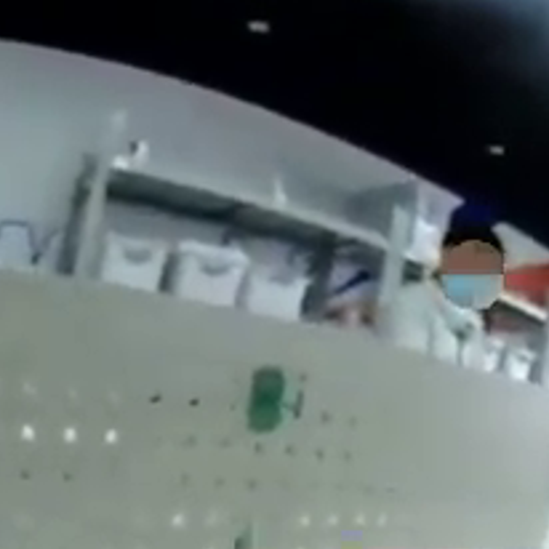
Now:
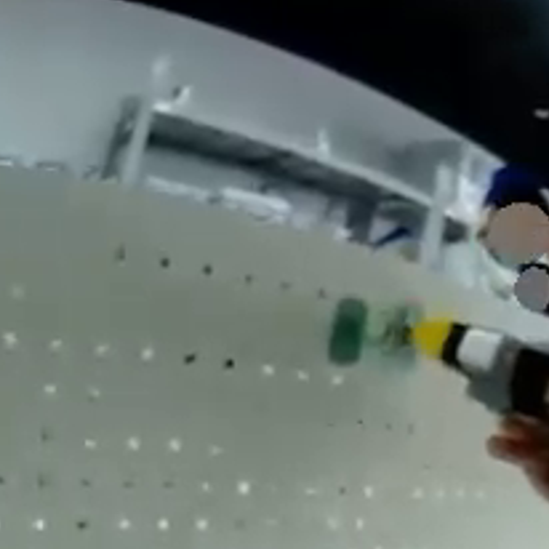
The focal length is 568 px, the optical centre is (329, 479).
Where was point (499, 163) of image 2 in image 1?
[457, 202]
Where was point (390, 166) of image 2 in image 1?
[346, 211]
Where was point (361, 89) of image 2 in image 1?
[317, 135]
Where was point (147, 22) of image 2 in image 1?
[106, 75]
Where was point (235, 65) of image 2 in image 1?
[193, 116]
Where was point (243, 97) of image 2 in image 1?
[201, 148]
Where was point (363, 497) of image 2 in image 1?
out of view
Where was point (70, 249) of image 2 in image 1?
out of view
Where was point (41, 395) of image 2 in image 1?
out of view
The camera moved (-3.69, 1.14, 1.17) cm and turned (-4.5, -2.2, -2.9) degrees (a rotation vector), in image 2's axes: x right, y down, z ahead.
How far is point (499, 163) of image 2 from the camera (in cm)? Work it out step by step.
Same point in image 1: (457, 202)
Lens distortion: too large to triangulate
Estimated depth ≈ 348.1 cm
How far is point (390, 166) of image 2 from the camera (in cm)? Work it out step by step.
Same point in image 1: (346, 211)
Lens distortion: too large to triangulate
Estimated depth ≈ 307.3 cm
